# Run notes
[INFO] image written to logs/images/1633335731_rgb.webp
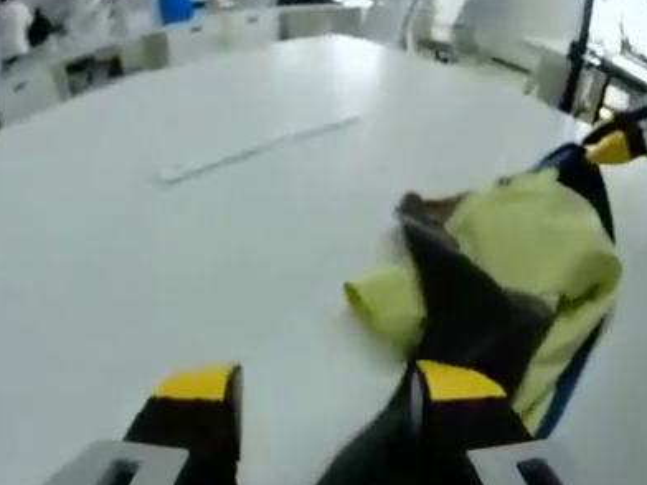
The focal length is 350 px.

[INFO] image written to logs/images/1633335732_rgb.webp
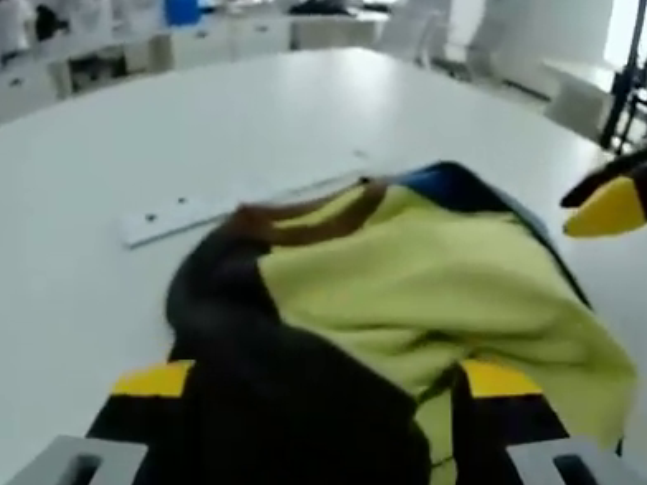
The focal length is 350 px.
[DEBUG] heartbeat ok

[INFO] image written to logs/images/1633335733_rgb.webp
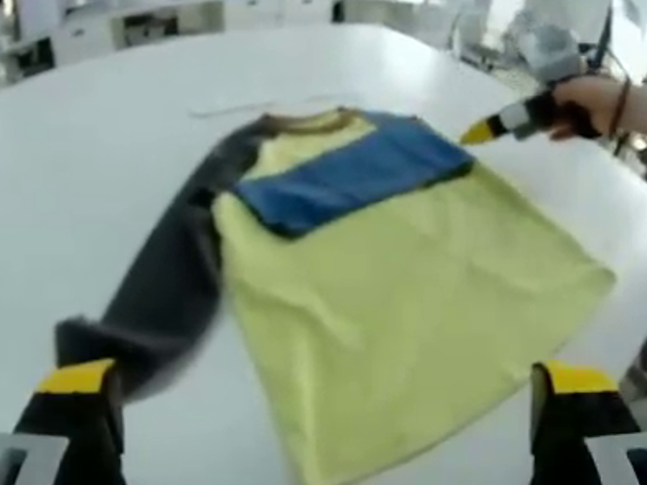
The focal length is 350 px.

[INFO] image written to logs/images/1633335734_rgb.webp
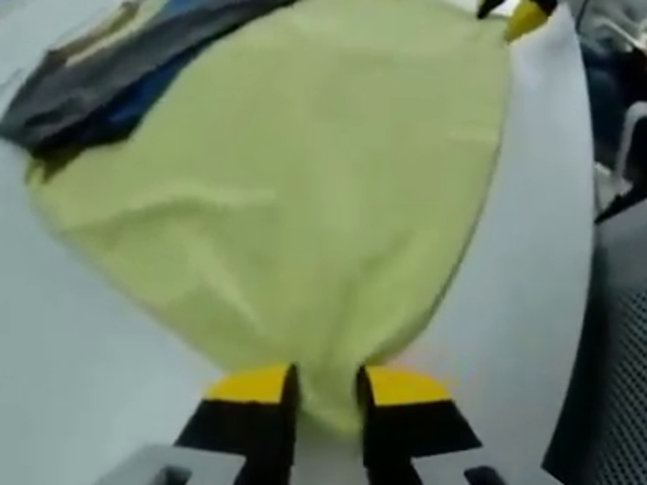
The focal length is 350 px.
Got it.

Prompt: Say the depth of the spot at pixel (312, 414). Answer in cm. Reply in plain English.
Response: Approximately 11.7 centimeters.

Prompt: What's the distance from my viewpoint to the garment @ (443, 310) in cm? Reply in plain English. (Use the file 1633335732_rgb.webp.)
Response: That's 16.0 centimeters.

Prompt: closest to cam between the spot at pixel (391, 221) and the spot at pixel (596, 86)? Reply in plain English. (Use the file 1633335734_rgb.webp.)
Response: Pretty sure it's the spot at pixel (391, 221).

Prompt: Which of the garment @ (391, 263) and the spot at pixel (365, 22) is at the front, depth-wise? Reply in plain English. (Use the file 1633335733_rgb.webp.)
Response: The nearer one is the garment @ (391, 263).

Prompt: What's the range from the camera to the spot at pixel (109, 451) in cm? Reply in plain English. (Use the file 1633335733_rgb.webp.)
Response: Around 6.6 centimeters.

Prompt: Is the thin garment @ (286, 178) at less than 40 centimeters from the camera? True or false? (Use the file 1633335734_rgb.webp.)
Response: True.

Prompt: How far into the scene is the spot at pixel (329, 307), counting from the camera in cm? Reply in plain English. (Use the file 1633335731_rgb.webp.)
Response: 24.5 centimeters from the camera.

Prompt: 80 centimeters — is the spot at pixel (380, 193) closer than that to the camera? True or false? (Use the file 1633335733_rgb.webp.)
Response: True.

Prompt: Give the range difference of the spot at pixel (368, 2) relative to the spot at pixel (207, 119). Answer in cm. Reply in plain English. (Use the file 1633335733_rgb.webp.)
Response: The spot at pixel (368, 2) is farther by 234.7 centimeters.

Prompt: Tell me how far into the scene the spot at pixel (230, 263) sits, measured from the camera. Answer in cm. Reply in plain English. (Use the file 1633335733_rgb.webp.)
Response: 27.7 centimeters.

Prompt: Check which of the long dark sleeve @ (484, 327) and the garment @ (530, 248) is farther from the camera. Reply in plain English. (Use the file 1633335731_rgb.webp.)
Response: The garment is further.

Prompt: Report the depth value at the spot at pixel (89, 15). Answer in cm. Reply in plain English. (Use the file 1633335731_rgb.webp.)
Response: About 135.5 centimeters from the camera.

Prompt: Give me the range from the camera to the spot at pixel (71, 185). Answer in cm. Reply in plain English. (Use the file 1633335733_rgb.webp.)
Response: Roughly 34.8 centimeters from the viewpoint.

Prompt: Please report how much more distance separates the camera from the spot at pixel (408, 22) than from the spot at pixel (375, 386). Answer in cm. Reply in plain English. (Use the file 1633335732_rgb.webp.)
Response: The spot at pixel (408, 22) sits 193.2 centimeters further back.

